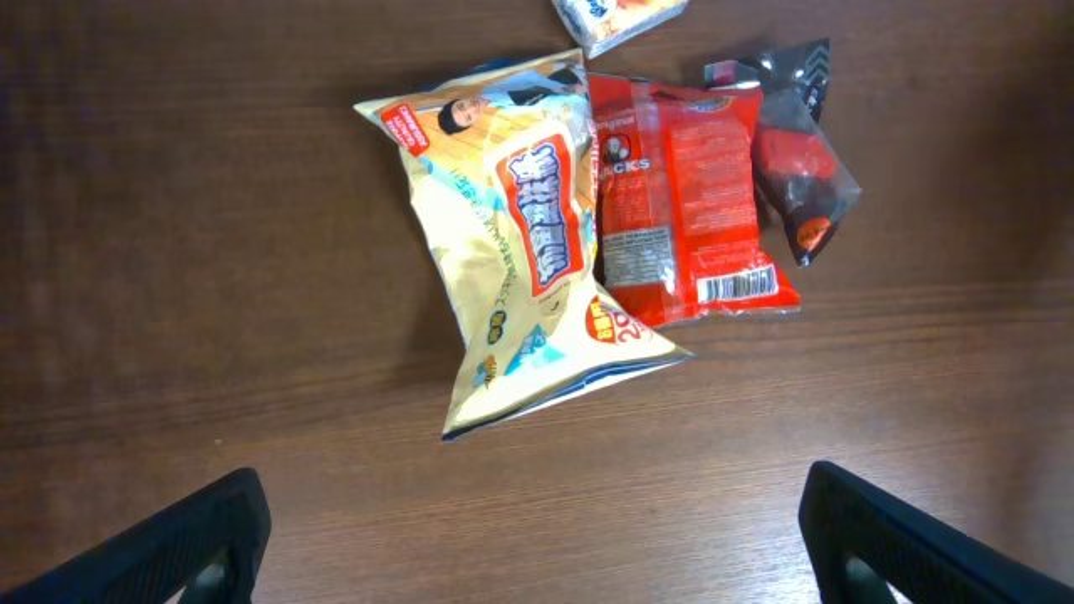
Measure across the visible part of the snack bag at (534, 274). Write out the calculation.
Physical span ≈ 18.1 cm
Endpoints: (481, 74), (567, 399)
Apparent span = √((567 - 481)² + (399 - 74)²) = 336 px
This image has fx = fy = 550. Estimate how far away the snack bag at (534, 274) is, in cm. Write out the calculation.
Distance from the camera = focal length · physical span / apparent span = 550 · 18.1 / 336 = 29.6 cm
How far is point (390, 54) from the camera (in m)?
0.34
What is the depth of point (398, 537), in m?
0.31
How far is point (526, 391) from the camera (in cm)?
27.5
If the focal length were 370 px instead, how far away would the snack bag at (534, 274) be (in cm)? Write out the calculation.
Distance from the camera = focal length · physical span / apparent span = 370 · 18.1 / 336 = 19.9 cm
